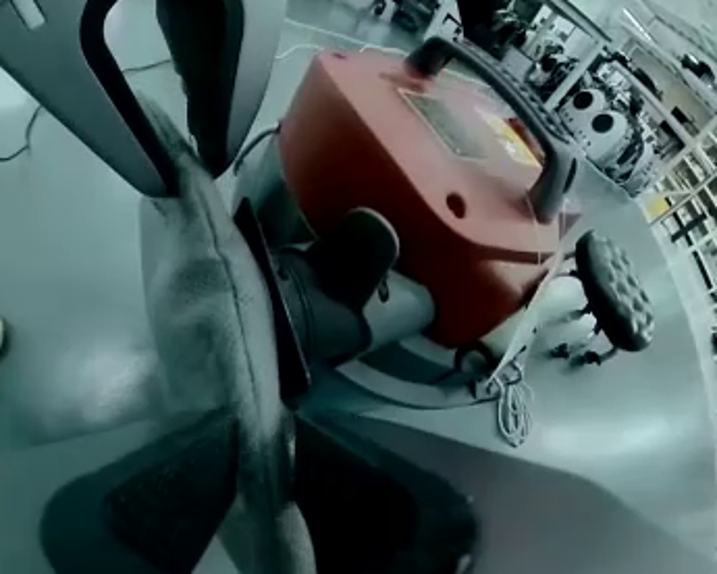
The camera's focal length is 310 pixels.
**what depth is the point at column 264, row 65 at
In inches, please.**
Close to 3.4 in.

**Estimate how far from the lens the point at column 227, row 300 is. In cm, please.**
It's roughly 9.8 cm from the lens.

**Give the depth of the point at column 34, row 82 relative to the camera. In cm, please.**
Approximately 3.9 cm.

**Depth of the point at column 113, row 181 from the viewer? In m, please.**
Around 0.454 m.

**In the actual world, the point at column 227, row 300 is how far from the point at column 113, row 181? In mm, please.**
It comes to 585 mm.

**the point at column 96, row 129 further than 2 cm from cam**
Yes.

